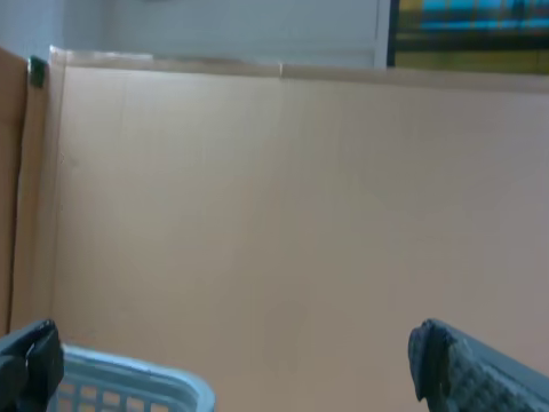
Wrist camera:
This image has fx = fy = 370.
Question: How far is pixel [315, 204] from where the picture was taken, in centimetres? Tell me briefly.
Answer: The z-distance from the camera to pixel [315, 204] is 75.1 cm.

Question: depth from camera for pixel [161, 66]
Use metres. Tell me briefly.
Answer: The estimated depth of pixel [161, 66] from the camera is 0.768 m.

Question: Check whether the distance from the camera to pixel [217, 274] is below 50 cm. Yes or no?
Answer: no

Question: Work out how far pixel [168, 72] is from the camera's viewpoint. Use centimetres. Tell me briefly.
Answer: In camera coordinates, pixel [168, 72] has a depth of 76.7 cm.

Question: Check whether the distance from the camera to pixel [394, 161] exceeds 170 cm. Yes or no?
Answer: no

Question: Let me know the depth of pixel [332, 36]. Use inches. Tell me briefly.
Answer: Along the camera's viewing axis, pixel [332, 36] is 102.9 in out.

